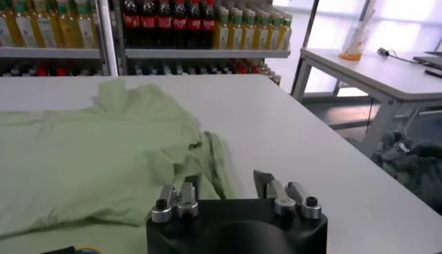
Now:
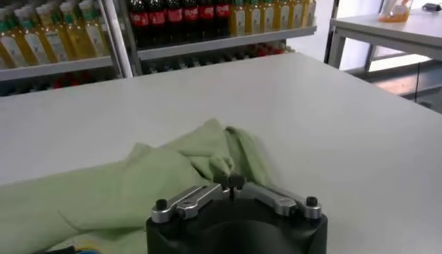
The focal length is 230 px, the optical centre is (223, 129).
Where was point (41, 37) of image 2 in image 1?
[32, 22]
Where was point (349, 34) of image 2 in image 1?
[315, 64]
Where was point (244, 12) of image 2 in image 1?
[227, 29]
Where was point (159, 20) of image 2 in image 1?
[149, 24]
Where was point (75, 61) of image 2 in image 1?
[63, 49]
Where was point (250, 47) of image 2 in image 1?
[231, 61]
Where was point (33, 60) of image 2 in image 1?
[21, 42]
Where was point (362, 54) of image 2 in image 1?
[332, 80]
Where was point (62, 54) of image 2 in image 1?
[51, 41]
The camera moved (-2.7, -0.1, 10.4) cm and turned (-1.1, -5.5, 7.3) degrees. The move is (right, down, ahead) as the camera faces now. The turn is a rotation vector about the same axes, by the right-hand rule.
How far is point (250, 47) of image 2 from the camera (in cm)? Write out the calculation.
Match in image 1: (231, 61)
Lens distortion: small
Without the rotation = (231, 61) rotated by (1.1, 5.5, -7.3) degrees = (244, 54)
Shift in y = 54 − 47 = 7 px, too small to triangulate
Depth ≈ 129.7 cm
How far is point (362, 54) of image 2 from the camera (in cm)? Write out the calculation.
Match in image 1: (332, 80)
Lens distortion: small
Without the rotation = (332, 80) rotated by (1.1, 5.5, -7.3) degrees = (353, 57)
Shift in x = 353 − 362 = -9 px, too small to triangulate
Depth ≈ 215.4 cm
